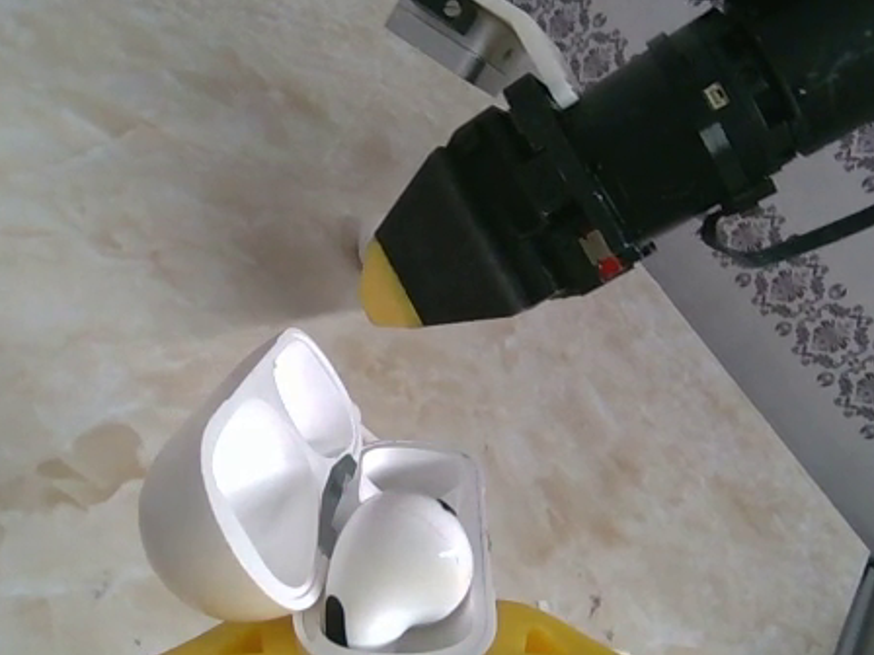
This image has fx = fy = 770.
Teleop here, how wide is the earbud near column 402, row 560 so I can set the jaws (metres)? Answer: 0.015m
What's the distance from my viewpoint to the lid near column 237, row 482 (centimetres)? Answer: 8.0cm from the camera.
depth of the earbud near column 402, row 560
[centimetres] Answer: That's 7.9cm.
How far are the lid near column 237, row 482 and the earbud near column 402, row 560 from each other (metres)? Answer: Around 0.019m, point to point.
